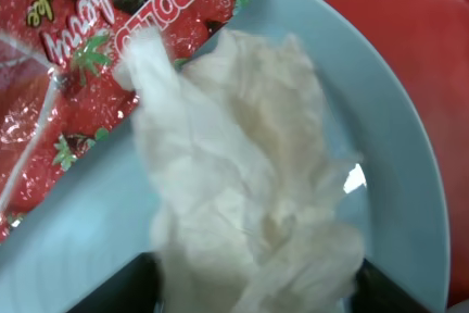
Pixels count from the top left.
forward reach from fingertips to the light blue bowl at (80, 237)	13 mm.
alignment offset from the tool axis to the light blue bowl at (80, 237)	Left by 52 mm and up by 1 mm.
